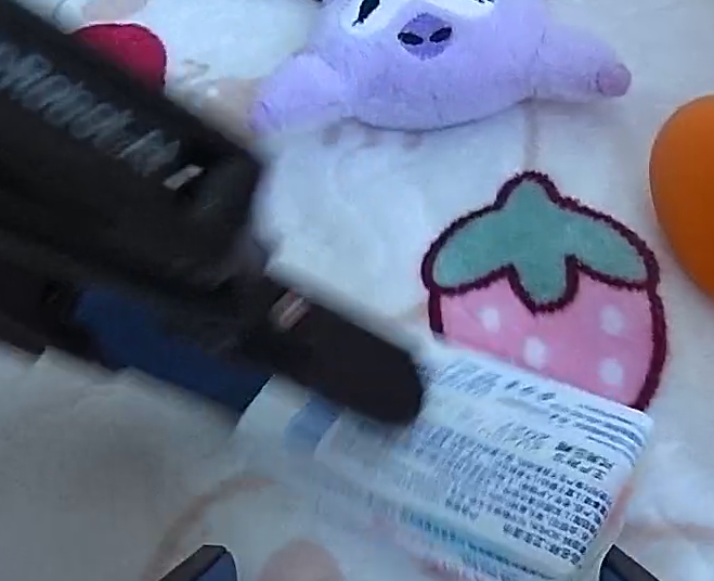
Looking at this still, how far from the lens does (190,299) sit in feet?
0.367

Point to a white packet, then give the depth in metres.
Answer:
(506, 483), 0.138 metres

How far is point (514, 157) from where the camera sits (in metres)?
0.235

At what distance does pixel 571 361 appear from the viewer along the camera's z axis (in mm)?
187

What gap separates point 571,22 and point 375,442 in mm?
189

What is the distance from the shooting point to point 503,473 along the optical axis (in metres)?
0.139

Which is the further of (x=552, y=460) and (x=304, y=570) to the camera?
(x=304, y=570)

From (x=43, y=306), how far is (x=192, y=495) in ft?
0.185

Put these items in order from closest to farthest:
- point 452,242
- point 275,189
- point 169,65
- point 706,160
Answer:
point 706,160
point 452,242
point 275,189
point 169,65

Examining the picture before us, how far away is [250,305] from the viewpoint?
0.401 feet

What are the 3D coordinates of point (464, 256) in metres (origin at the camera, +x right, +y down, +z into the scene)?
(0.029, -0.009, 0.215)

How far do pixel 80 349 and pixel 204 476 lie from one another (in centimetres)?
4.4

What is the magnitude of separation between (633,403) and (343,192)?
10.7cm

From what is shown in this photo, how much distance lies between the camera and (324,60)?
0.237m

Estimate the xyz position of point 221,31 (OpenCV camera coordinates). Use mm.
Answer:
(-55, -105, 312)

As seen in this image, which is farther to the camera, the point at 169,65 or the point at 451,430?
the point at 169,65

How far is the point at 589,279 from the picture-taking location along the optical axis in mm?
200

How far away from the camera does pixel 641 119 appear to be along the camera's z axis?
0.234m
